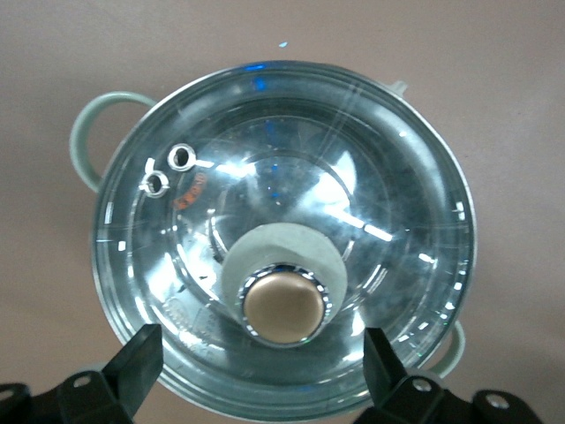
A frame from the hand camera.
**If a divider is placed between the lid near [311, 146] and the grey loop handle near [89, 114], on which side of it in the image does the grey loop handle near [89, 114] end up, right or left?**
left

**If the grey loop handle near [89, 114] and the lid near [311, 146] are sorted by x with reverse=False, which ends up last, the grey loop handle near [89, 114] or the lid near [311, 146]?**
the lid

